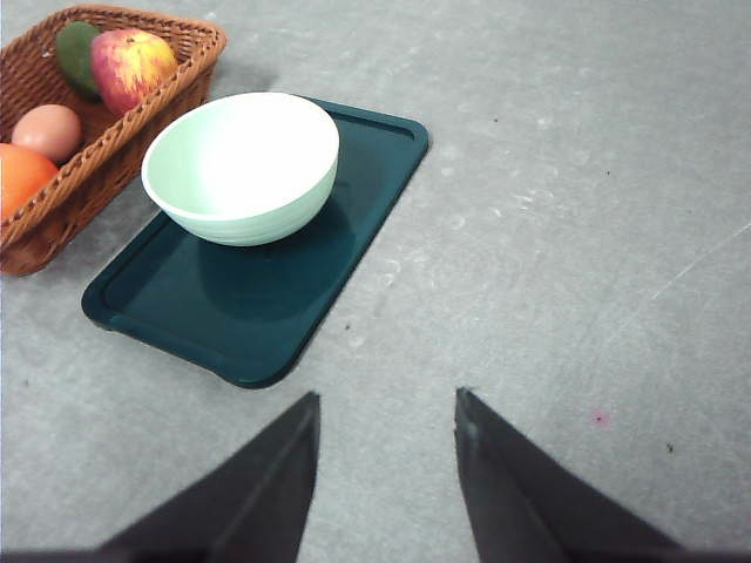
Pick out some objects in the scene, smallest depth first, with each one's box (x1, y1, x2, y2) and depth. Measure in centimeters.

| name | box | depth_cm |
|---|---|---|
| dark green tray | [82, 100, 428, 387] | 35.2 |
| orange fruit | [0, 143, 59, 221] | 37.2 |
| brown wicker basket | [0, 5, 226, 274] | 39.0 |
| light green bowl | [142, 93, 339, 246] | 41.6 |
| red yellow apple | [90, 28, 177, 115] | 43.0 |
| brown egg | [11, 104, 82, 164] | 43.1 |
| green avocado | [55, 21, 100, 100] | 47.2 |

